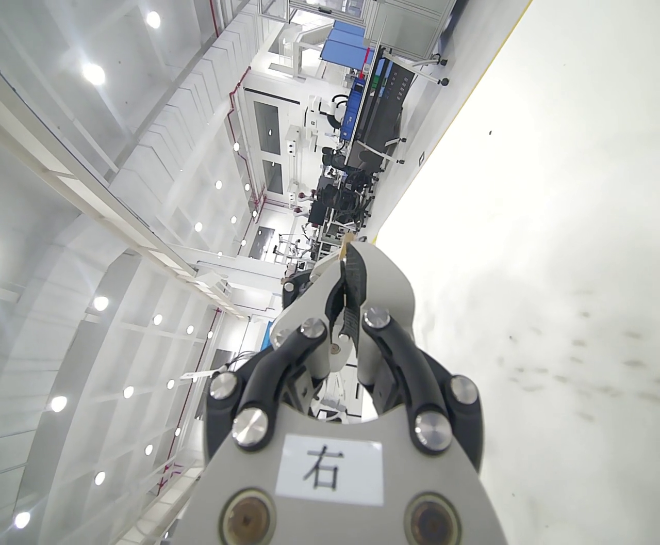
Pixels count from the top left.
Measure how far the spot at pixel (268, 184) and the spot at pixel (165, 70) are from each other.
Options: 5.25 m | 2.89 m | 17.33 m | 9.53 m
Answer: 2.89 m
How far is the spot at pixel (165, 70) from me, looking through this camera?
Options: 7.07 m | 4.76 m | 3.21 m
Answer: 3.21 m
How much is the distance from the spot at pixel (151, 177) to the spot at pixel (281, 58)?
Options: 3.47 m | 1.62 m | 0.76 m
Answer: 3.47 m
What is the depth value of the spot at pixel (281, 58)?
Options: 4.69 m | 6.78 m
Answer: 4.69 m
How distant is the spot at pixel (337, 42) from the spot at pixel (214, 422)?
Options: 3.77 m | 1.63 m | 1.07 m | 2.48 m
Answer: 3.77 m
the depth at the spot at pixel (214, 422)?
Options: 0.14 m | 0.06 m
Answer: 0.06 m
